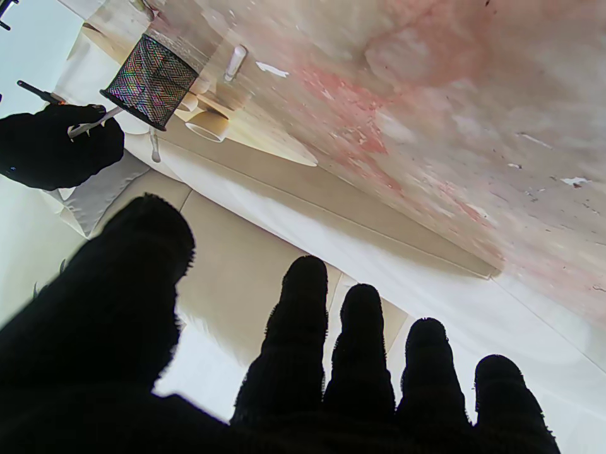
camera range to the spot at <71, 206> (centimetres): 76
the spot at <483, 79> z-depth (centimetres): 11
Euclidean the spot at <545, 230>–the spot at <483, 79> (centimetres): 14
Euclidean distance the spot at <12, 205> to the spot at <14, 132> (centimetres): 54
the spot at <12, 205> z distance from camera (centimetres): 85
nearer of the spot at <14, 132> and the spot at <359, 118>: spot at <359, 118>
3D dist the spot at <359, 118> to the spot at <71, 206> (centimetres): 73
